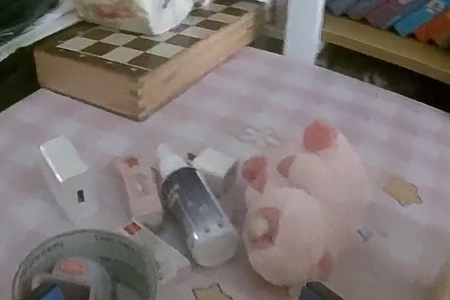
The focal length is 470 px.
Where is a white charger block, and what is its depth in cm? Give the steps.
Position in the image: (71, 184)
Opposite edges: (46, 141), (93, 216)
Size in the image = sqrt((93 - 46)^2 + (216 - 141)^2) = 89 px
True size ≈ 6.7 cm
Depth = focal length * true size / size in the image = 470 * 6.7 / 89 = 35.4 cm
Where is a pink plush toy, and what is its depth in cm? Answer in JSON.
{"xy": [310, 193], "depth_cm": 27.4}
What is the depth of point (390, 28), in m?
0.568
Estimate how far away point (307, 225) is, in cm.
26.4
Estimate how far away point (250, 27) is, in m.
0.587
